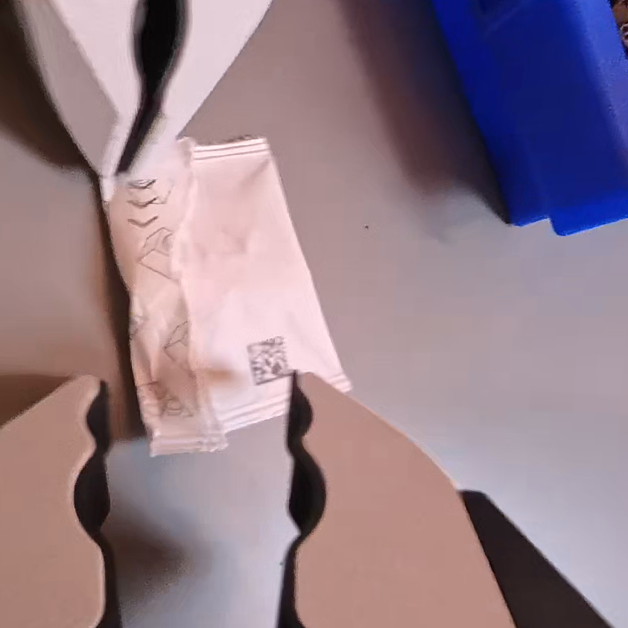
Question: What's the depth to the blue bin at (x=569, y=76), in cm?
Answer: 19.0 centimeters

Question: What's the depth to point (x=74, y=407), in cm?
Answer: 10.5 centimeters

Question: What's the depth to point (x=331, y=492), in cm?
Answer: 9.1 centimeters

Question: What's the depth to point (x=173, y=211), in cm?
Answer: 15.4 centimeters

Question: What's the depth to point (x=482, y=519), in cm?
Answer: 9.0 centimeters

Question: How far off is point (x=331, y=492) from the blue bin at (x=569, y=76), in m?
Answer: 0.145 meters

